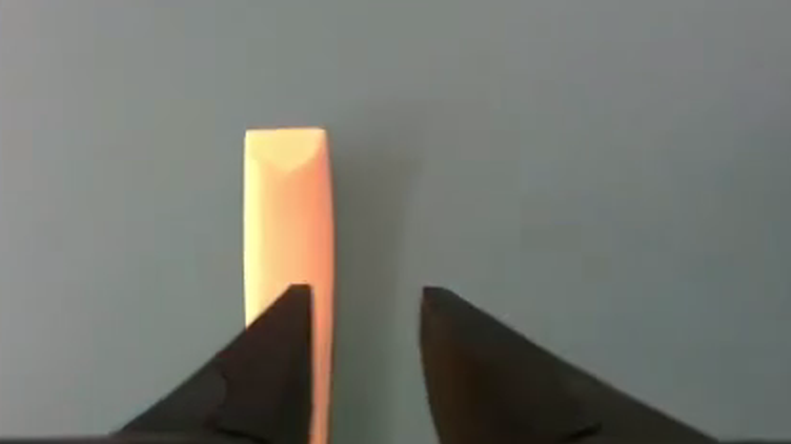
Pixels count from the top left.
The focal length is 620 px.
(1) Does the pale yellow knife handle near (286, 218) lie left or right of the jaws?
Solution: It's left for the pale yellow knife handle near (286, 218).
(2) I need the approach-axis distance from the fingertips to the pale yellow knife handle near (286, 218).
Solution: 2.5cm ahead.
